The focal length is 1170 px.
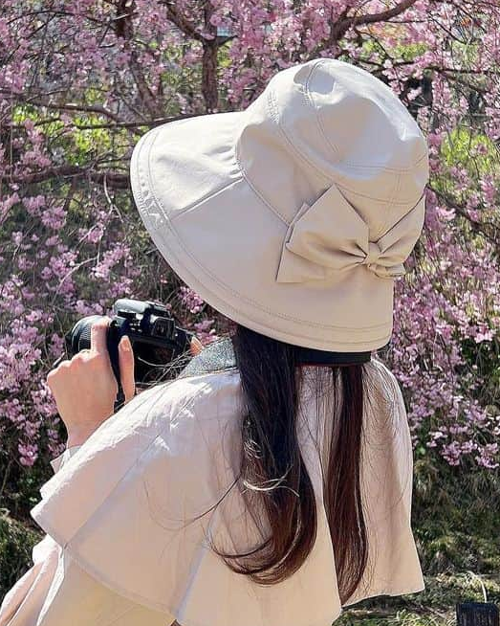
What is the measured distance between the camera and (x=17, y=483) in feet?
17.8

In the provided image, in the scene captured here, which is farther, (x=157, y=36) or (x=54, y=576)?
(x=157, y=36)

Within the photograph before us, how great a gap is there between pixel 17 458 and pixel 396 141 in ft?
14.5

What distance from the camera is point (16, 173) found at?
3900mm

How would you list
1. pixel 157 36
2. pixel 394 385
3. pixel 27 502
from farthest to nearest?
pixel 27 502, pixel 157 36, pixel 394 385

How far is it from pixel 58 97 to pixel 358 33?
1.15 metres

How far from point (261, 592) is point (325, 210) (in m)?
0.39

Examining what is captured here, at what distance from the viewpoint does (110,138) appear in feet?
15.0

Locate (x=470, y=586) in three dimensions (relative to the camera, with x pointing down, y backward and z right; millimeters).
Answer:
(1254, -5459, 1012)

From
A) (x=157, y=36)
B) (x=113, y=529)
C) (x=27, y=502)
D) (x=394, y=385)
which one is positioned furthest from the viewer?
(x=27, y=502)

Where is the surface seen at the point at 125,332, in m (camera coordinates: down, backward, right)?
(0.02, -1.38, -0.15)

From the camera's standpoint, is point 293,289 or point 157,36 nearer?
point 293,289

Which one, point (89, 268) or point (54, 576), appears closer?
point (54, 576)

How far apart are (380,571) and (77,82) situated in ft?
10.9

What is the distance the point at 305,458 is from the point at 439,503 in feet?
16.1

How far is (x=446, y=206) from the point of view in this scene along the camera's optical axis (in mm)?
4631

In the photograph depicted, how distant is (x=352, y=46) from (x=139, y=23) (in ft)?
2.88

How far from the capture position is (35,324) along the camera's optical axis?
13.8 feet

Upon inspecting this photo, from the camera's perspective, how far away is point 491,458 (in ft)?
18.0

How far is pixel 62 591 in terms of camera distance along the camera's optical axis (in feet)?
3.87

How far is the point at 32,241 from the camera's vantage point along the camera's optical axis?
162 inches

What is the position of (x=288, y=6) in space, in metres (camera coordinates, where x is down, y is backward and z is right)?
(-0.96, -3.71, 0.12)

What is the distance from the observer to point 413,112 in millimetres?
5054
